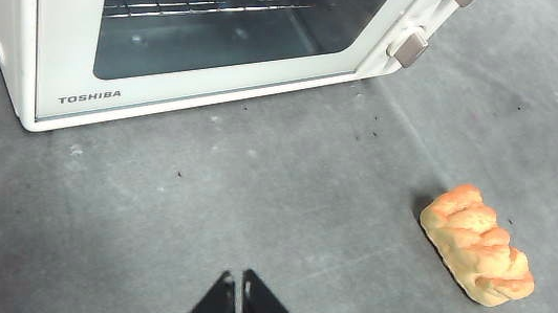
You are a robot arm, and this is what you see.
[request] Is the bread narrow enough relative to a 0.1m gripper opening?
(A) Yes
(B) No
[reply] A
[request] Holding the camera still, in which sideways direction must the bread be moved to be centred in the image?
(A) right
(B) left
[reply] B
